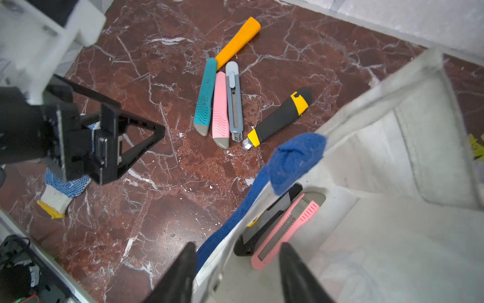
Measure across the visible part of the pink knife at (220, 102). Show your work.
True size ≈ 15.6 cm
Edge pixels: (220, 71), (220, 147)
Size in the image = 147 - 71 = 76 px
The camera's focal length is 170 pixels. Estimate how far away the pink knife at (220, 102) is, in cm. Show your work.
Distance = focal length * true size / size in the image = 170 * 15.6 / 76 = 34.9 cm
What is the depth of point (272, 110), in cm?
34.4
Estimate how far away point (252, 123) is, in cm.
34.6
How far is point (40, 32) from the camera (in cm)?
12.6
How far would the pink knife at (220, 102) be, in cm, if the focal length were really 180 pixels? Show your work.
Distance = focal length * true size / size in the image = 180 * 15.6 / 76 = 36.9 cm
